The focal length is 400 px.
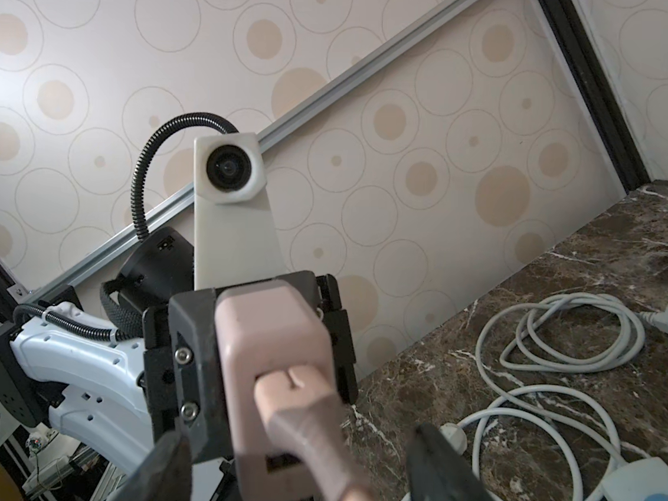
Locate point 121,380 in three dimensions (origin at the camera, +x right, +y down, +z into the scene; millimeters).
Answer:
(-178, 101, 325)

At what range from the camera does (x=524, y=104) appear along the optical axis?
0.724 meters

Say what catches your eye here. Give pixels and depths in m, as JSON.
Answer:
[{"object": "pink adapter", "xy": [265, 349], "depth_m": 0.091}, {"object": "bench", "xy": [655, 298], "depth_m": 0.525}, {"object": "pink plug", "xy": [292, 386], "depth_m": 0.086}]

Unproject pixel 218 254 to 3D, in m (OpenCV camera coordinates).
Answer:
(-0.062, 0.002, 0.207)

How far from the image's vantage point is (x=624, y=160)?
29.40 inches

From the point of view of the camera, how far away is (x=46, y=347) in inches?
13.69

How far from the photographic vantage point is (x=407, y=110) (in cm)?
69.3

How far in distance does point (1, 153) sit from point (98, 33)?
0.245 metres

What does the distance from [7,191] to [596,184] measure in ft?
3.429

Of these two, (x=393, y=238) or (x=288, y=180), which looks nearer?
(x=288, y=180)

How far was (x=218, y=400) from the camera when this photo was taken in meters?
0.126

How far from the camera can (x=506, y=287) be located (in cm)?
70.6

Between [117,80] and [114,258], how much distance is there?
0.912ft

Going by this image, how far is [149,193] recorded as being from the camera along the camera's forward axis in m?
0.650

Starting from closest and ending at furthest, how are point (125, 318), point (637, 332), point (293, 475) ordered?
point (293, 475), point (125, 318), point (637, 332)

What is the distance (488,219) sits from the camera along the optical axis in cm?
76.3

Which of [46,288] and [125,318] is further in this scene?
[46,288]

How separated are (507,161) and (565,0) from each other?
25.7 cm
